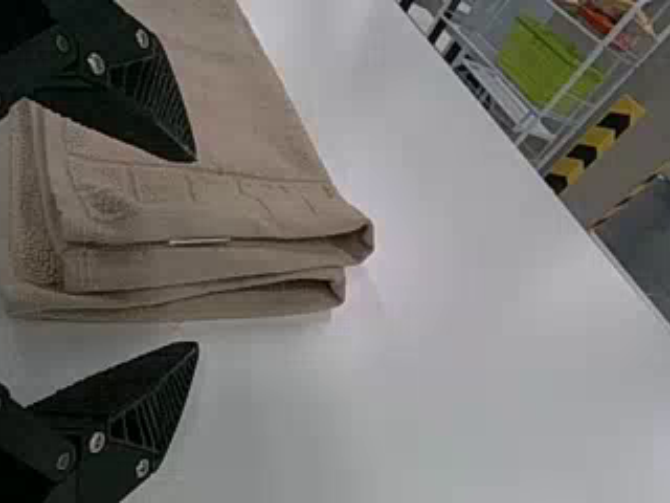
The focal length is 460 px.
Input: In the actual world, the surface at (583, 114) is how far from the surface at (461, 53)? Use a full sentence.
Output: The surface at (583, 114) and the surface at (461, 53) are 772 millimetres apart.
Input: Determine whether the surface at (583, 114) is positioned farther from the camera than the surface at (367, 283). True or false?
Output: true
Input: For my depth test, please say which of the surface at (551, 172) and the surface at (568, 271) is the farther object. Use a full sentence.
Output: Of the surface at (551, 172) and the surface at (568, 271), the more remote from the camera is the surface at (551, 172).
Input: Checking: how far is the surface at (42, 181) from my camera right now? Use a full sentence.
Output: In this image, the depth of the surface at (42, 181) is roughly 215 millimetres.
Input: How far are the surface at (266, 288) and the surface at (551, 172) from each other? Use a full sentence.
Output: The vector from the surface at (266, 288) to the surface at (551, 172) has a length of 2258 millimetres.
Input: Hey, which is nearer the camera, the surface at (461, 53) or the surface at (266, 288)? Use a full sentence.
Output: Measured from the camera, the closer of the surface at (461, 53) and the surface at (266, 288) is the surface at (266, 288).
